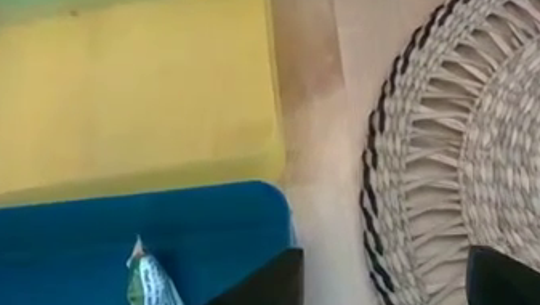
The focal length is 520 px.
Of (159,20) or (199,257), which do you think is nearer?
(199,257)

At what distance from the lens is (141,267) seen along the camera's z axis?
0.310 metres

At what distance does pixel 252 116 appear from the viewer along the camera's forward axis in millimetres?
365

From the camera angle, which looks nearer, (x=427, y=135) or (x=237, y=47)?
(x=427, y=135)

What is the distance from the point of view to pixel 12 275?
357 mm

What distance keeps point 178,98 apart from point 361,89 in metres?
0.130

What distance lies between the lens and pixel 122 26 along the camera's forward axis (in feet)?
1.382

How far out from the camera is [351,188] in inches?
12.89

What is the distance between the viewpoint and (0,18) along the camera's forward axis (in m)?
0.441

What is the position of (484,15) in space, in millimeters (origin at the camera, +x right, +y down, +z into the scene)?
(150, -96, 350)

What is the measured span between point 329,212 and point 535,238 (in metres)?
0.125

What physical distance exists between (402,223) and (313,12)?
0.575ft

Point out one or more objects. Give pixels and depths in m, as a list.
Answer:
- blue tray [16, 294]: 0.351 m

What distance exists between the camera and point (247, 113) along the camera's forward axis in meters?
0.367

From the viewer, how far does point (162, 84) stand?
392 mm

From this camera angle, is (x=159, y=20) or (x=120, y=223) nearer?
(x=120, y=223)

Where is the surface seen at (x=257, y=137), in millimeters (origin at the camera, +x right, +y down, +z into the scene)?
(-8, -10, 358)

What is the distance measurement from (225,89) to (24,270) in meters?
0.177
